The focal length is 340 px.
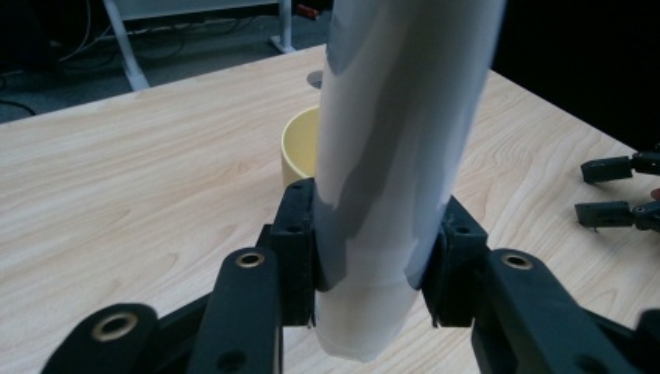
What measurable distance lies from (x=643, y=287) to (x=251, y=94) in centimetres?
43.6

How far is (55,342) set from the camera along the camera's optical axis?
0.705 ft

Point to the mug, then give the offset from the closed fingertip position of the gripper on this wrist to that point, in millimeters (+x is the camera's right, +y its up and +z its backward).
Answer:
(301, 147), offset (-31, 37, -138)

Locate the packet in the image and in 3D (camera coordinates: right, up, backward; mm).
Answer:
[397,156], at (12, 5, -59)

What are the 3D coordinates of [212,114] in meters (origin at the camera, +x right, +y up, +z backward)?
(-0.134, 0.083, -0.383)

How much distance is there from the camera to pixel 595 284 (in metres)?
0.28

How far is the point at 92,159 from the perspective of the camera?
12.60 inches

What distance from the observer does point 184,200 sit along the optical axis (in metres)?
0.30

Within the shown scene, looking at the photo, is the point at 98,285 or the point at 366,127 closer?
the point at 366,127

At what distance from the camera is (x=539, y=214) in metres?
0.33

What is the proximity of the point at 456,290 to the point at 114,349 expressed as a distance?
0.228ft

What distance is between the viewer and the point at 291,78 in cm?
44.9

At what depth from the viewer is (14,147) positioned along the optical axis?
320mm

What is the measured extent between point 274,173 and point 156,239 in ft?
0.39

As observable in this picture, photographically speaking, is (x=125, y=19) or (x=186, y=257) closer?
(x=186, y=257)

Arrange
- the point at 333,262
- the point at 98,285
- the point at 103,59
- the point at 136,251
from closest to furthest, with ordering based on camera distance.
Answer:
the point at 333,262 < the point at 98,285 < the point at 136,251 < the point at 103,59

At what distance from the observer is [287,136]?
22.8 centimetres

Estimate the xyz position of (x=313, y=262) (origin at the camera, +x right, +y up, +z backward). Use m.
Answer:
(-0.004, -0.018, -0.083)

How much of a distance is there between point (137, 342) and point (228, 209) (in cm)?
25.2
